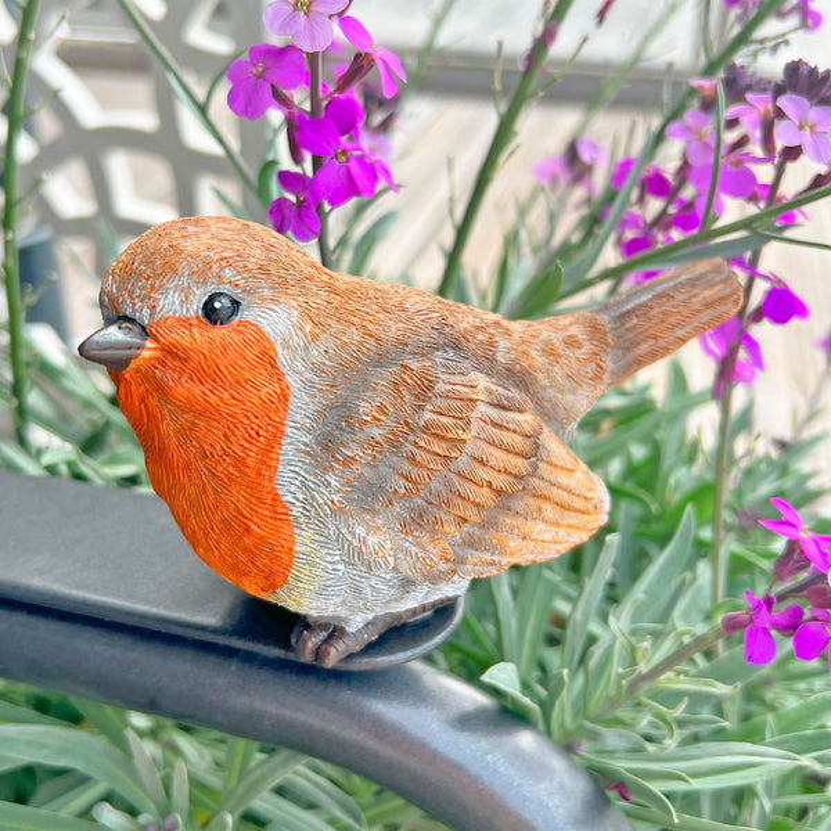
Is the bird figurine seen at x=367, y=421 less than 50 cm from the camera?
yes
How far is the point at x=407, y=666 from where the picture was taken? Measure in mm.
339 mm
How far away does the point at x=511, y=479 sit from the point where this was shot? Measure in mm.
315 mm
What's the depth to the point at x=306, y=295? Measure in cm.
29.5 cm
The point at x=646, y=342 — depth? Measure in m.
0.350 m
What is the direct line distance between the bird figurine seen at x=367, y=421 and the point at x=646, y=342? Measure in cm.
8.8 cm
